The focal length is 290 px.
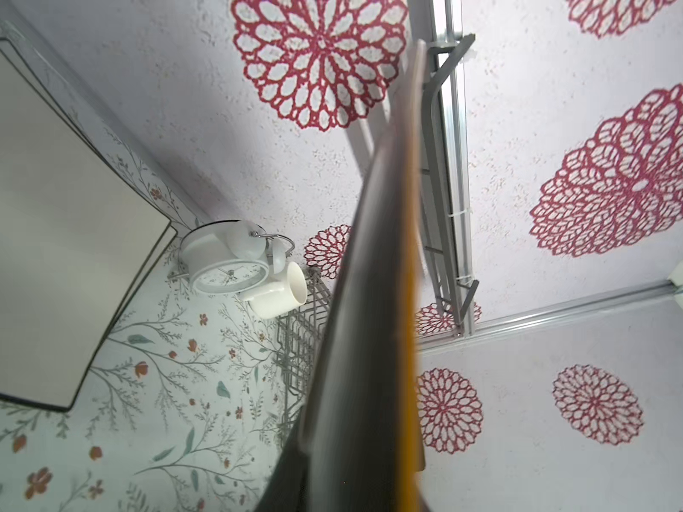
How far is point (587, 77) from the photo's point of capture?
360 millimetres

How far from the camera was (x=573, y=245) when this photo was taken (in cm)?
59.7

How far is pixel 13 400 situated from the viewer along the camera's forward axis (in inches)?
8.17

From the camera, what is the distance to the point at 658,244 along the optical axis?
60.2 centimetres

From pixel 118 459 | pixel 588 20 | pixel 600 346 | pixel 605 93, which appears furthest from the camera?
pixel 600 346

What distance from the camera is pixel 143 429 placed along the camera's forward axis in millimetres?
286

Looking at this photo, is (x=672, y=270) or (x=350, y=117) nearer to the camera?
(x=350, y=117)

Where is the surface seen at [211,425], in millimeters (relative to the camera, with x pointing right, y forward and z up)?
(-161, 362, -197)

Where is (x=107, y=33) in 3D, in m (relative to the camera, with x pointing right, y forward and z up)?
(-0.256, 0.318, 0.230)

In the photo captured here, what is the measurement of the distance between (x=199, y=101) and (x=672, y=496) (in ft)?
3.57

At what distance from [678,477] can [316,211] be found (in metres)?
0.90

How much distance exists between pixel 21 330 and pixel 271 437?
0.35 m

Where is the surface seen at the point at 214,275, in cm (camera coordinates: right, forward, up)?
(-15.6, 35.7, -2.2)

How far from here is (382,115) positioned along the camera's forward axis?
39.6 cm

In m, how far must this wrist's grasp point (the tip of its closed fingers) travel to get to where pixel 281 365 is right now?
0.48

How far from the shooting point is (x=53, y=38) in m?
0.32

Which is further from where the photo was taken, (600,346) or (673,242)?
(600,346)

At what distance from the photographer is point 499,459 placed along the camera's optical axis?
2.291 feet

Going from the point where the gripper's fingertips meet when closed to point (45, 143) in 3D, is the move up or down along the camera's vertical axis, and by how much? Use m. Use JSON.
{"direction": "up", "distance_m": 0.148}

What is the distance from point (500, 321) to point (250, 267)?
0.77 metres

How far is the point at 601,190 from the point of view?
0.49 metres

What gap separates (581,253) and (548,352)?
31.3 centimetres

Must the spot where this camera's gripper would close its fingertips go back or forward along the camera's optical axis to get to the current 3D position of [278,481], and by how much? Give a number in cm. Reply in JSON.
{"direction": "back", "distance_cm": 3.1}

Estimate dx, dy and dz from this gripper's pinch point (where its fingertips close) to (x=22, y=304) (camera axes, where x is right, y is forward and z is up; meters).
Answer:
(-0.250, 0.132, 0.015)

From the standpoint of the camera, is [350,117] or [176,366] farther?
[350,117]

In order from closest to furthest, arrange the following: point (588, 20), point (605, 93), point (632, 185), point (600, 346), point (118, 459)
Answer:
1. point (118, 459)
2. point (588, 20)
3. point (605, 93)
4. point (632, 185)
5. point (600, 346)

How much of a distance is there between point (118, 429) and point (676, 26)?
71.7 cm
